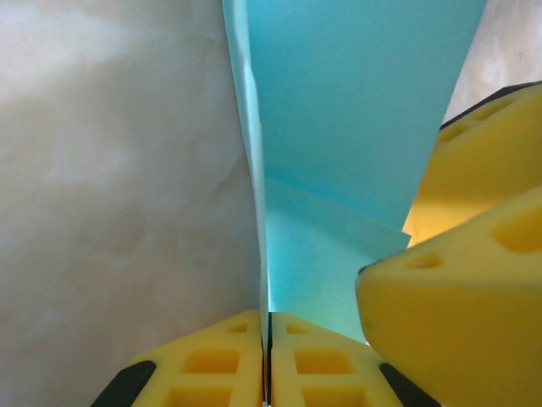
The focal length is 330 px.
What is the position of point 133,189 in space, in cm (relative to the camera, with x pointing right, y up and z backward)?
(-3.2, 0.4, -7.9)

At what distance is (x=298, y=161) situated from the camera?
3.92 inches

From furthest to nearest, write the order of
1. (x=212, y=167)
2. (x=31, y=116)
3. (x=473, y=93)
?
(x=473, y=93) > (x=212, y=167) > (x=31, y=116)

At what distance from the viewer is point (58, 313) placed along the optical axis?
0.07 meters

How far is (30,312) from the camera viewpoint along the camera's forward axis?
0.07 meters

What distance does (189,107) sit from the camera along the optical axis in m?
0.09

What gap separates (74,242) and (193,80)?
0.160 feet

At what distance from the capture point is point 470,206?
94 millimetres

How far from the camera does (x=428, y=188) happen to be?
96 millimetres

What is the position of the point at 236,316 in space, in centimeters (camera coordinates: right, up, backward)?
(-0.7, -2.8, -8.5)

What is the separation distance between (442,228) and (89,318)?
9.7 cm

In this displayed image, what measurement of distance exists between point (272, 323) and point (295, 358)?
0.01 metres

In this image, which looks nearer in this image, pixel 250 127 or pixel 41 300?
pixel 41 300

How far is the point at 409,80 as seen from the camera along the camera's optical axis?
8.9 centimetres

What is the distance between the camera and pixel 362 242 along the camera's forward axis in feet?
0.33

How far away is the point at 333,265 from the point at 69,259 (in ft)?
0.24

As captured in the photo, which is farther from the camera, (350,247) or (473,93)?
(473,93)
